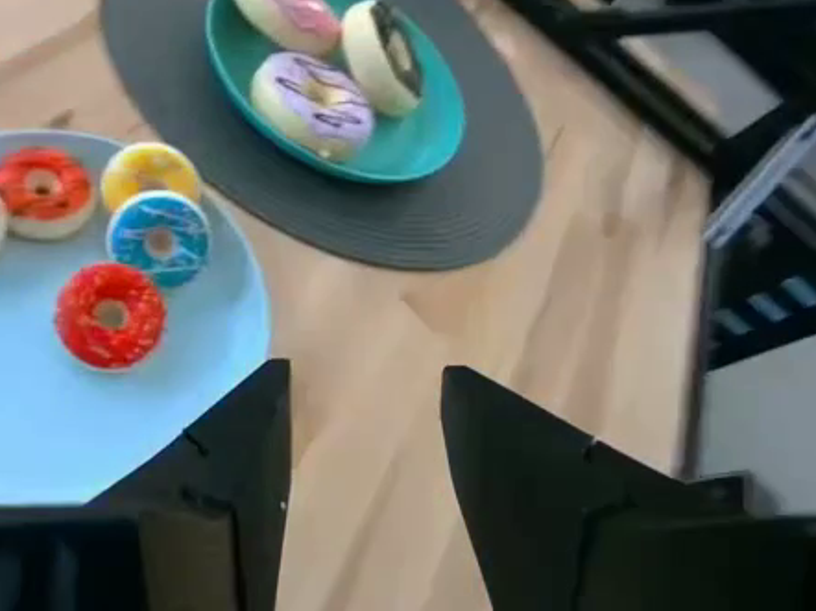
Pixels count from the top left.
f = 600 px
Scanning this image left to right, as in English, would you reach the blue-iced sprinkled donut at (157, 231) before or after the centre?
before
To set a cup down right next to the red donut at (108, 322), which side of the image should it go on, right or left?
left
